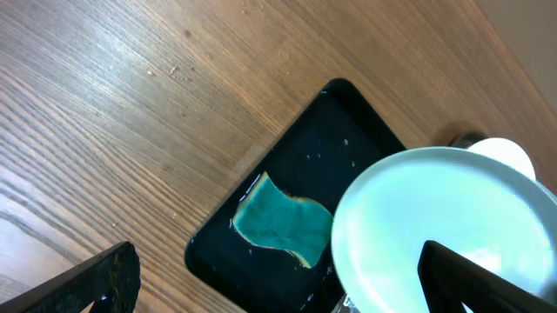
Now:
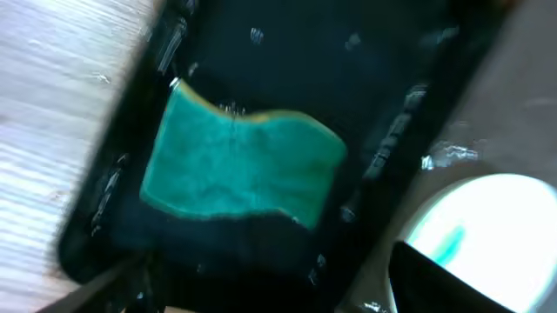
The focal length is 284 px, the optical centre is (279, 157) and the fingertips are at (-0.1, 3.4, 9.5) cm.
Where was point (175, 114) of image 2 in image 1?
[264, 188]
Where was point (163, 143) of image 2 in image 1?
[253, 201]
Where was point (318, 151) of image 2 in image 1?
[324, 224]
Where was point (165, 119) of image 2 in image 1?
[258, 190]
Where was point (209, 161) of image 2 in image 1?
[272, 216]
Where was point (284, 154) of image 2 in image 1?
[309, 221]
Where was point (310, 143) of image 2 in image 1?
[321, 219]
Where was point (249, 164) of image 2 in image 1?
[291, 223]
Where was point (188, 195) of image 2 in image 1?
[255, 232]
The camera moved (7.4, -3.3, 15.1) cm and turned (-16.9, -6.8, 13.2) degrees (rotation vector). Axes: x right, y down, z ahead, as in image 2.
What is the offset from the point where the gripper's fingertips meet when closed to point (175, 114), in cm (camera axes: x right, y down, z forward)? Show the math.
Match in image 1: (264, 188)
Lens distortion: small
Corrected for the turn = (264, 188) rotated by (16.9, 6.8, -13.2) degrees = (296, 103)
Parallax in x = 296 - 175 = 121 px
Pixels from centre = 296 - 279 = 17 px
Depth = (focal length × move right - pixels from centre × move ahead) / parallax = (284 × 7.4 - 17 × 15.1) / 121 = (2101.6 - 256.7) / 121 = 1844.9 / 121 = 15.2 cm
Right of the camera = (x - centre x) × depth / focal length = (175 - 279) × 15.2 / 284 = -5.6 cm
Down from the camera = (y - centre y) × depth / focal length = (114 - 157) × 15.2 / 284 = -2.3 cm
Offset = (right, down, depth) - fingertips = (-5.6, -2.3, 15.2) - (-0.1, 3.4, 9.5) = (-5.5, -5.7, 5.7) cm
Between the fingers? no
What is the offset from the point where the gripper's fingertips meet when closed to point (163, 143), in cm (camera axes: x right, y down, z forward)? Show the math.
Match in image 1: (253, 201)
Lens distortion: small
Corrected for the turn = (253, 201) rotated by (16.9, 6.8, -13.2) degrees = (288, 118)
Parallax in x = 288 - 163 = 125 px
Pixels from centre = 288 - 279 = 9 px
Depth = (focal length × move right - pixels from centre × move ahead) / parallax = (284 × 7.4 - 9 × 15.1) / 125 = (2101.6 - 135.9) / 125 = 1965.7 / 125 = 15.7 cm
Right of the camera = (x - centre x) × depth / focal length = (163 - 279) × 15.7 / 284 = -6.4 cm
Down from the camera = (y - centre y) × depth / focal length = (143 - 157) × 15.7 / 284 = -0.8 cm
Offset = (right, down, depth) - fingertips = (-6.4, -0.8, 15.7) - (-0.1, 3.4, 9.5) = (-6.3, -4.2, 6.2) cm
Between the fingers? no
